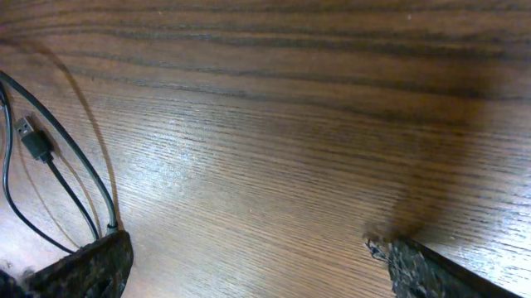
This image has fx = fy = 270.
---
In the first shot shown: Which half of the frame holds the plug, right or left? left
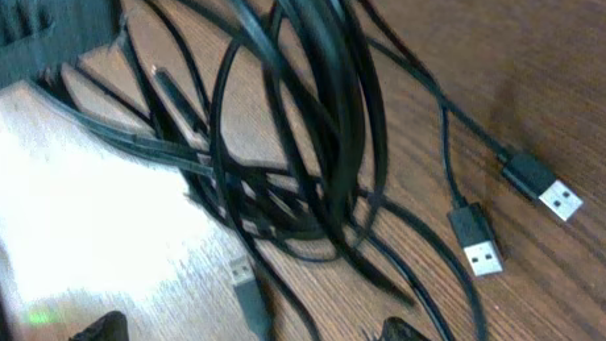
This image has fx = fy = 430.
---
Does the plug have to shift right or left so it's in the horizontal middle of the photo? left
